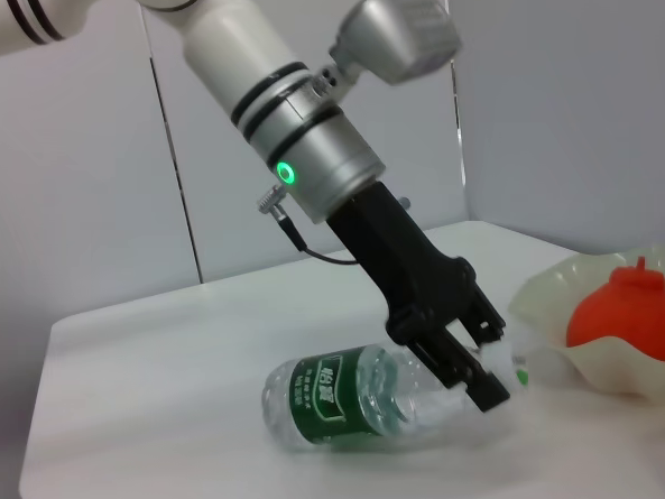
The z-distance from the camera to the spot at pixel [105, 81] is 31.9 inches.
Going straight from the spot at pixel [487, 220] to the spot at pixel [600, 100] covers 11.5 inches.
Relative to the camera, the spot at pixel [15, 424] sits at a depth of 34.4 inches.
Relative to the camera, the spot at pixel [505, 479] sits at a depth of 16.5 inches.
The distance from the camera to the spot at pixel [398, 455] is 18.1 inches.
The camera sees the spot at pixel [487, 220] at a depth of 38.5 inches.
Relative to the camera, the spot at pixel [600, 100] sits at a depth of 28.2 inches.
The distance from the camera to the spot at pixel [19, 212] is 32.1 inches.
